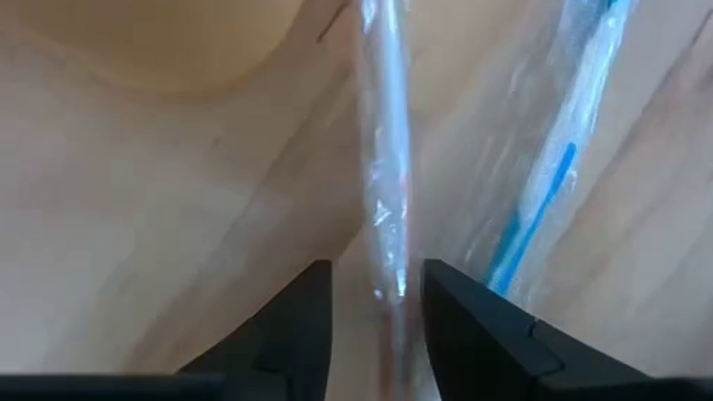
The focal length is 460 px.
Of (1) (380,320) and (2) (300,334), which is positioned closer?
(2) (300,334)

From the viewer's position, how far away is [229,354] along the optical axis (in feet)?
0.202

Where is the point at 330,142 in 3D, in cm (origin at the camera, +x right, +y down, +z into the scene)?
(-0.7, -1.5, 11.8)

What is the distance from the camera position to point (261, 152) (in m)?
0.116

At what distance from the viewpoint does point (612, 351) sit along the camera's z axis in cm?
12.0

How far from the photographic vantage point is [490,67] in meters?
0.124

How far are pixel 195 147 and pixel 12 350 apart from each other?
0.065 metres

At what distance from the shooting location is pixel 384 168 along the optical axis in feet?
0.389

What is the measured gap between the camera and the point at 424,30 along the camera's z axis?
12.4cm

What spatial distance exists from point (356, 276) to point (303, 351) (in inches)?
1.96

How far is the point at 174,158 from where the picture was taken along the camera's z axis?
0.114 meters

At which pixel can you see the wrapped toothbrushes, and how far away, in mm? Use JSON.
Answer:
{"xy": [380, 117], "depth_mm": 120}

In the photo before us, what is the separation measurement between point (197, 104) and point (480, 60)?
76mm

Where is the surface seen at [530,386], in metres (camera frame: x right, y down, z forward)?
(0.022, 0.024, 0.060)

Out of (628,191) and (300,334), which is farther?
(628,191)

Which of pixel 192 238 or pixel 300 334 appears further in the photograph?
pixel 192 238

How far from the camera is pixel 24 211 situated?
109mm

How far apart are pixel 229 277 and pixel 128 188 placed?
0.111 ft
